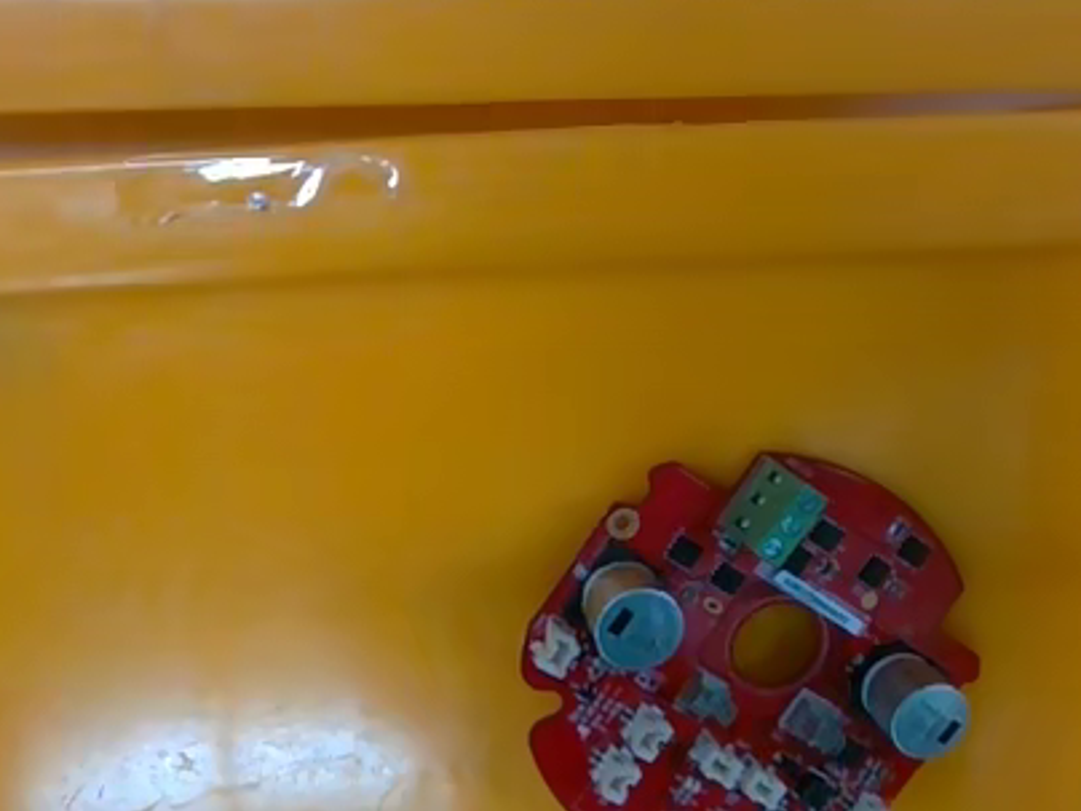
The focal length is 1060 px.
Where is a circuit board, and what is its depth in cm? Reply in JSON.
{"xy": [747, 665], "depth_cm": 21.2}
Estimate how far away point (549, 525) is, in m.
0.203
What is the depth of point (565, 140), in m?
0.113
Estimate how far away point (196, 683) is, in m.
0.215
